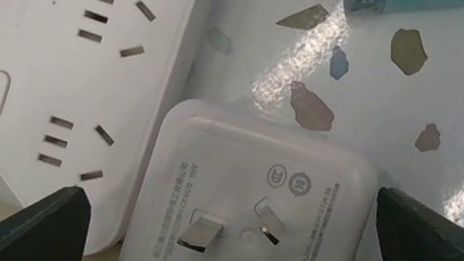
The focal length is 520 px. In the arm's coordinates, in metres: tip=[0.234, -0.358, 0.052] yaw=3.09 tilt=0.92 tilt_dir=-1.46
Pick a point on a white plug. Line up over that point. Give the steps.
White plug: pixel (252, 211)
Spot straight below the gripper: (230, 198)
Gap right in the picture ≈ 0.011 m
Gap up in the picture ≈ 0.000 m
Picture right, in the arm's axes = (cos(yaw), sin(yaw)) = (cos(3.09), sin(3.09)) = (-0.999, 0.052)
Picture up, in the arm's axes = (-sin(yaw), cos(yaw)) = (-0.052, -0.999)
Move = gap right * picture right + gap up * picture up = 0.011 * (-0.999, 0.052) + 0.000 * (-0.052, -0.999) = (-0.011, 0.001) m
Goal = tip + move = (0.234, -0.358) + (-0.011, 0.001) = (0.223, -0.357) m
Distance to move = sqrt((-0.011)^2 + 0.001^2) = 0.011 m
Lined up already (within 0.02 m)? 0.011 < 0.02, so yes
